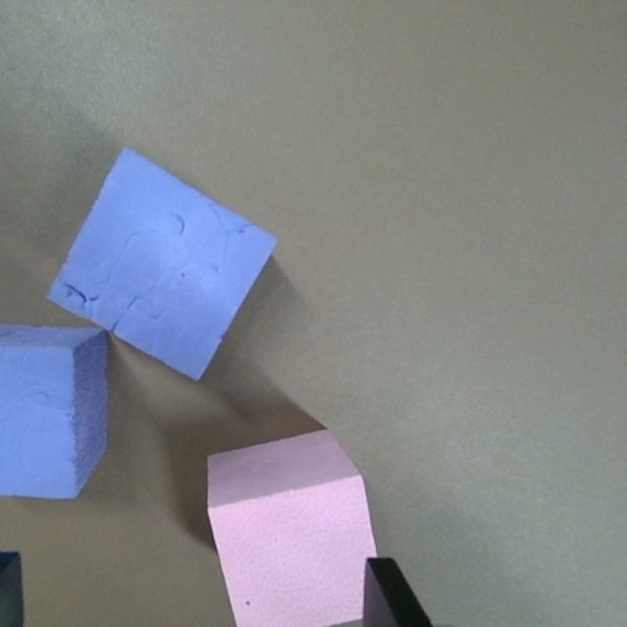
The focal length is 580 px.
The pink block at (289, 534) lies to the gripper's right.
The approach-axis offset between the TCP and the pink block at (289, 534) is 5.6cm.
